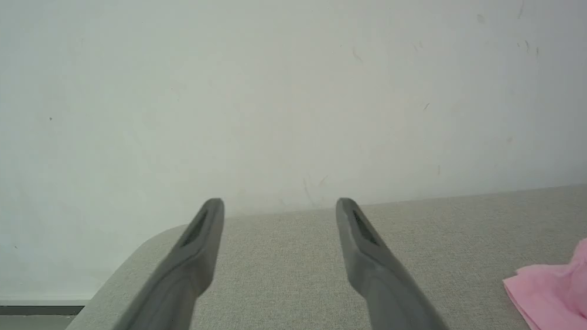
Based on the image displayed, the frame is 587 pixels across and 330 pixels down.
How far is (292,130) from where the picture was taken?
570 mm

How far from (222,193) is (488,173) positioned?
1.798 ft

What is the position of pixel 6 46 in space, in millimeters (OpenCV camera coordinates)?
(-579, -240, 544)

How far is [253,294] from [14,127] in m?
0.696

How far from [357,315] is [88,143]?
647mm

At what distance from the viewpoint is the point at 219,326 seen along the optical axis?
28.6cm

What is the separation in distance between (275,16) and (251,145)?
24.5 cm

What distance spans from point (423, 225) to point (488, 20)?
367 mm

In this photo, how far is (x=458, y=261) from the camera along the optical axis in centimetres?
28.2

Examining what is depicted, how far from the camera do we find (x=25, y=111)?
1.965 feet

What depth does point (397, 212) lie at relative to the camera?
39.1 centimetres

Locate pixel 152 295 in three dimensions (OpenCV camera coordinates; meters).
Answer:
(-0.033, 0.030, 0.065)

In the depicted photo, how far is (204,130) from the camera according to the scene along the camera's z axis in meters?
0.586

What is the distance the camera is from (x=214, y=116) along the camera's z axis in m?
0.571

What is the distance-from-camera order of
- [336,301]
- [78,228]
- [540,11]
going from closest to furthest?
[336,301], [540,11], [78,228]

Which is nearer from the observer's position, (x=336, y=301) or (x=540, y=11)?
(x=336, y=301)

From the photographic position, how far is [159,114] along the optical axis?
0.579 metres

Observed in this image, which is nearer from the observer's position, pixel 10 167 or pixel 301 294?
pixel 301 294

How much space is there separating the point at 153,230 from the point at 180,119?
29.9 cm

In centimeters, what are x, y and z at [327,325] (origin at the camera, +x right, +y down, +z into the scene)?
(3.0, 14.2, 25.3)

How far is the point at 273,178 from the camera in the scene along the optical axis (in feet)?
2.019

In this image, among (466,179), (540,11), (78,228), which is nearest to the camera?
(540,11)
